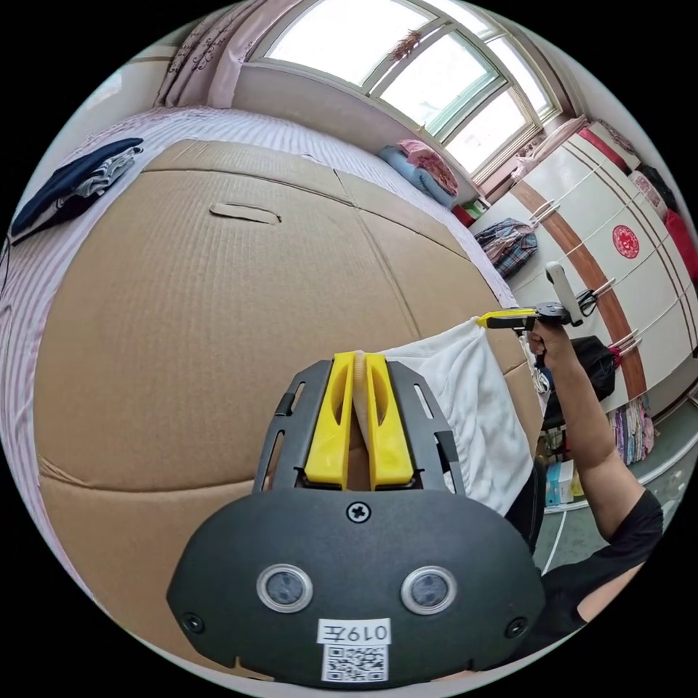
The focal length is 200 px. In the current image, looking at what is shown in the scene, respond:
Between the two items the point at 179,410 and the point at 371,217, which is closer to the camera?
the point at 179,410

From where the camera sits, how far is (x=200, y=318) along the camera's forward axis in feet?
0.652

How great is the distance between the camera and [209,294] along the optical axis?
215 mm

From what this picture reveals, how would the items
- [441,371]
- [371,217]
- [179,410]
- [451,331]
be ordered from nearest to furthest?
[179,410]
[441,371]
[451,331]
[371,217]

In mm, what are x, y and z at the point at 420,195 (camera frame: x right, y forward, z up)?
(569, 1341, 1305)

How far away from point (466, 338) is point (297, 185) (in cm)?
59.7

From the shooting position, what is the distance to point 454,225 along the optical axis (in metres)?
1.449

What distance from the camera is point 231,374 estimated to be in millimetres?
197

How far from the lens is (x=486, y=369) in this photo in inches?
15.13

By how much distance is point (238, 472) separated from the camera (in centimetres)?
16.1

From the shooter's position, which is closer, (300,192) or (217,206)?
(217,206)

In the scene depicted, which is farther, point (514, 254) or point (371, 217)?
point (514, 254)

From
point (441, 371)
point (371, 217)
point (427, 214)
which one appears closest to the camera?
point (441, 371)

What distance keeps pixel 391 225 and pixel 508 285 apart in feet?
8.311

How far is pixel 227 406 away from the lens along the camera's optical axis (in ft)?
0.597

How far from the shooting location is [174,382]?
0.159 metres

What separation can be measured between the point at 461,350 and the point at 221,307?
0.407 m

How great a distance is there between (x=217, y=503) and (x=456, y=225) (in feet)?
7.338

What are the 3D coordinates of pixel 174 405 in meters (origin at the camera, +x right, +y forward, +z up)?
(-0.174, 0.151, -0.050)

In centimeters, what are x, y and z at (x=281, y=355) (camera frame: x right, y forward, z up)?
(-8.4, 23.7, -0.2)

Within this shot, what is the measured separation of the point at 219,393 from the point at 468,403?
0.351 metres

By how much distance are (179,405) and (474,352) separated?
1.633 feet

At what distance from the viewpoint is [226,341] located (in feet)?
0.680
